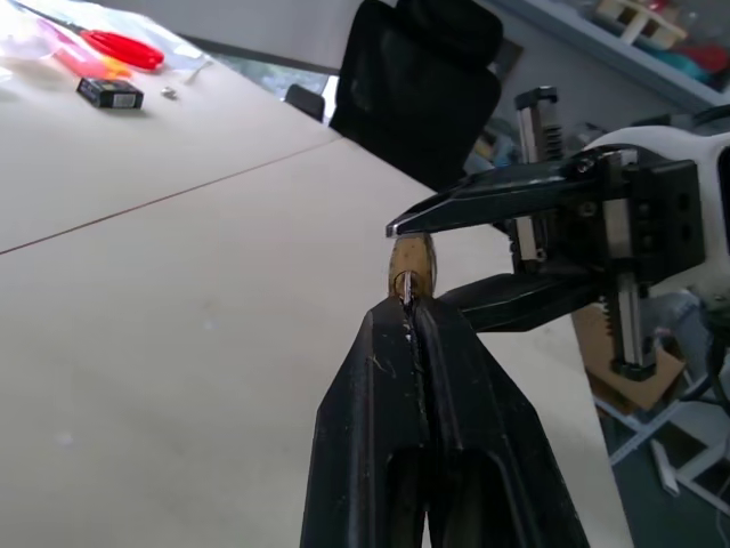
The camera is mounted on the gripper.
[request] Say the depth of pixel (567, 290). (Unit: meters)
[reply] About 0.147 meters.
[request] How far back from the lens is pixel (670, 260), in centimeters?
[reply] The depth is 14.2 centimeters.
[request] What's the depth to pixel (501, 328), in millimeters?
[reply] It's about 138 millimeters away.
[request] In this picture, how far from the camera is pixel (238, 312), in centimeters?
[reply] The depth is 26.6 centimeters.
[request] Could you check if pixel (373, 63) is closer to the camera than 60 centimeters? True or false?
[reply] false
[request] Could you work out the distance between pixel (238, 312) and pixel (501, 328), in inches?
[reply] I'd say 6.8 inches.
